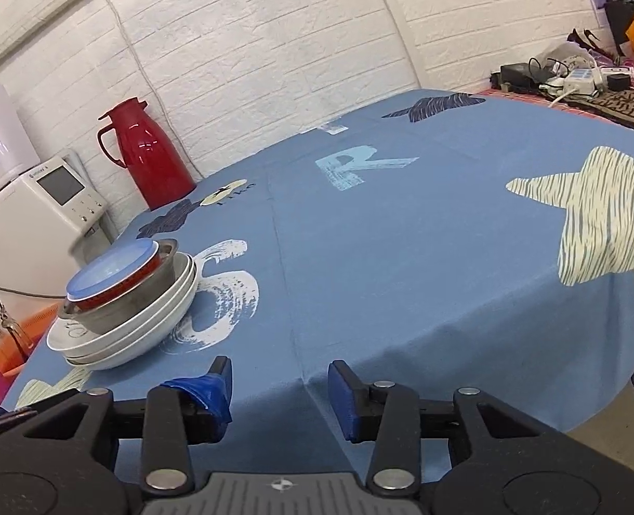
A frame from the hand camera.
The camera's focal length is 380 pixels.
Please report the distance between the lens and the surface at (329, 155). Give it in inches.
Depth: 26.6 inches.
depth from camera for the surface at (327, 409)
Give it in inches.
The camera is 9.4 inches from the surface at (327, 409).
Tell me by how much the surface at (258, 57) is farther from the camera than the surface at (78, 422). Give it in inches.
The surface at (258, 57) is farther by 33.6 inches.
How far is it from the surface at (78, 422) over to the surface at (258, 57), in inches?
It comes to 40.6 inches.
Okay, the surface at (306, 345) versus the surface at (230, 160): which one's closer to the camera?
Should be the surface at (306, 345).
Less than 90 inches between the lens and the surface at (311, 63)?
yep
What's the length of the vector from the surface at (311, 63) to the surface at (230, 160), in inches?
It comes to 13.7 inches.
